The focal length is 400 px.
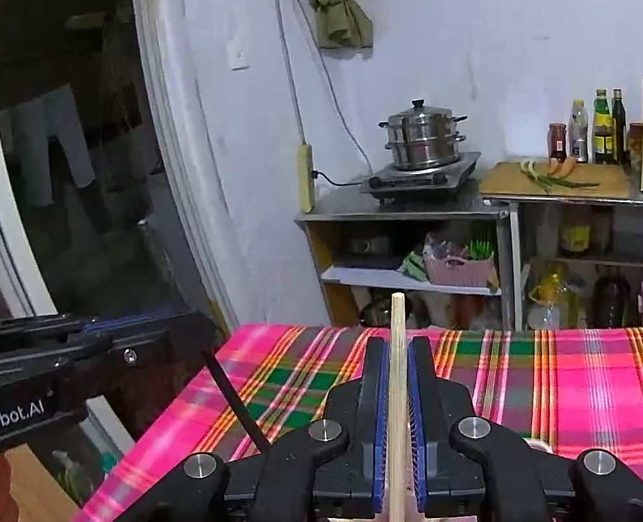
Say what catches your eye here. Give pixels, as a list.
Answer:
- wooden chopstick (396,458)
- black chopstick (239,412)

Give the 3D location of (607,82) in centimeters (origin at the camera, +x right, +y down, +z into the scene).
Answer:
(95.6, -62.2, 102.2)

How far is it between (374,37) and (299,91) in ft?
1.382

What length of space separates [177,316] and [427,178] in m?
1.115

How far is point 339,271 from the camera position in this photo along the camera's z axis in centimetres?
153.7

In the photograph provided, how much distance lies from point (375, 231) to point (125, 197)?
2157 millimetres

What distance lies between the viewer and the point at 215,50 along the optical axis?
1092mm

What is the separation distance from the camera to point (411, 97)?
149.0cm

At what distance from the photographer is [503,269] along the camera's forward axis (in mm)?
1107

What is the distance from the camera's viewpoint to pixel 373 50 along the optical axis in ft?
4.872

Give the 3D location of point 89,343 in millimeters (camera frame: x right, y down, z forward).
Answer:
(-77, 27, 114)

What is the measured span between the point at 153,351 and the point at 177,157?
117.3 centimetres

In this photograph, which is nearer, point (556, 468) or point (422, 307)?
point (556, 468)

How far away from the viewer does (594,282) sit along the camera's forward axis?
1278mm

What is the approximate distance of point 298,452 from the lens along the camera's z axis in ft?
0.240

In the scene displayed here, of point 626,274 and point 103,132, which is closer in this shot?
point 626,274

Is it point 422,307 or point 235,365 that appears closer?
point 235,365

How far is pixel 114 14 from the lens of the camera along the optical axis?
1.932 m
